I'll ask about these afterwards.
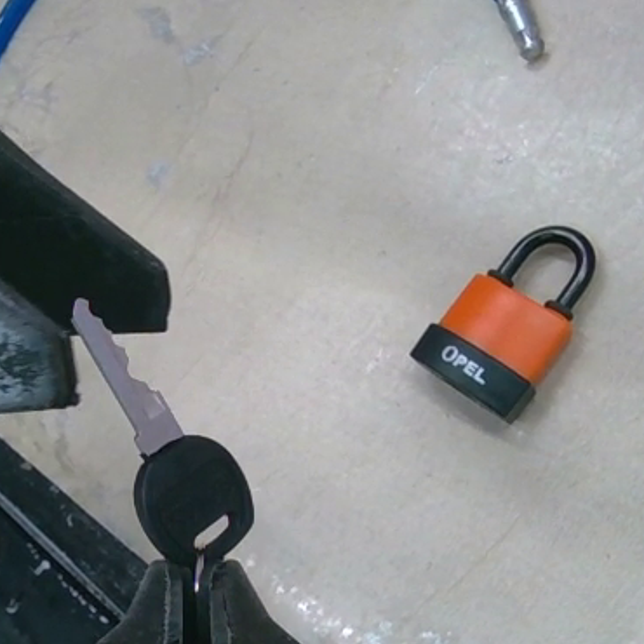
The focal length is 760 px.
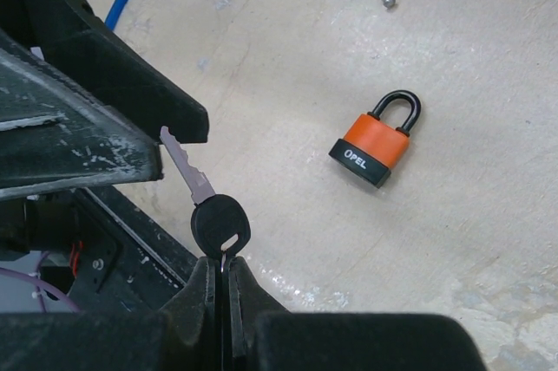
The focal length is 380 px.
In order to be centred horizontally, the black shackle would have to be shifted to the left.
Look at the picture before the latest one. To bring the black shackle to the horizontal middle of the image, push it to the left.
